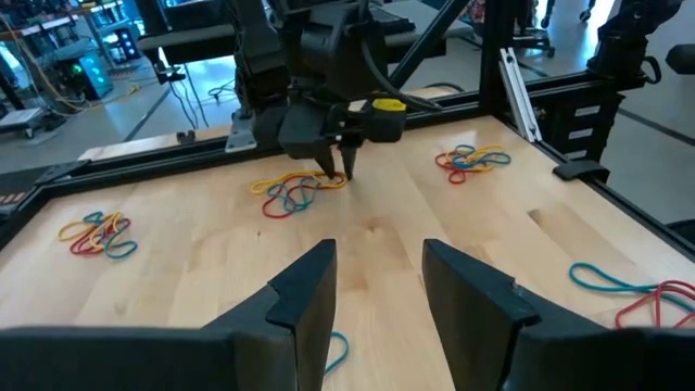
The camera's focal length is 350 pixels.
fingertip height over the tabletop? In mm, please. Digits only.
176
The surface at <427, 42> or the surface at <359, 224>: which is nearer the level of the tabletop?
surface at <359, 224>
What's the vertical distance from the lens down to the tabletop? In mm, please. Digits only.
257
